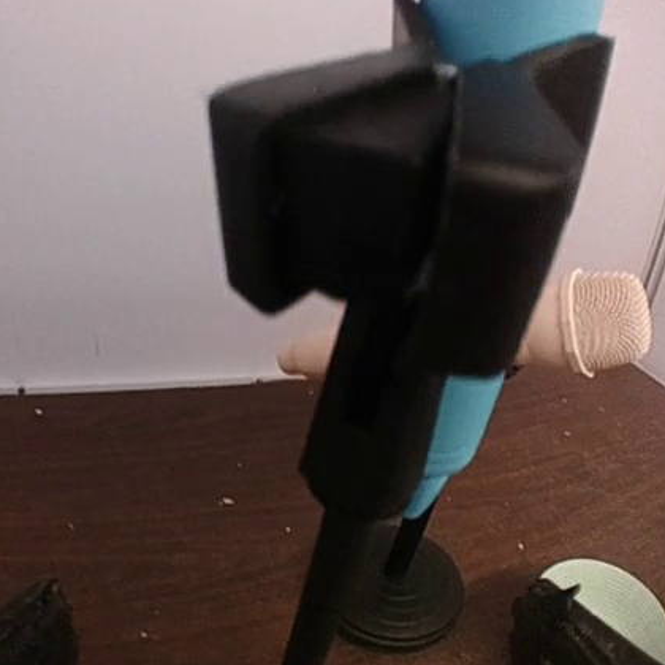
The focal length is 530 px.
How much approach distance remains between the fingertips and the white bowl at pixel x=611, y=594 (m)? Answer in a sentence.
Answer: In the gripper's forward direction, the gap from the tips to the white bowl at pixel x=611, y=594 measures 0.141 m.
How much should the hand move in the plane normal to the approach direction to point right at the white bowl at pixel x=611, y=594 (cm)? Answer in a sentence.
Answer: To center the white bowl at pixel x=611, y=594 on the tool axis, the gripper moves 22.7 cm to the right and 20.3 cm down.
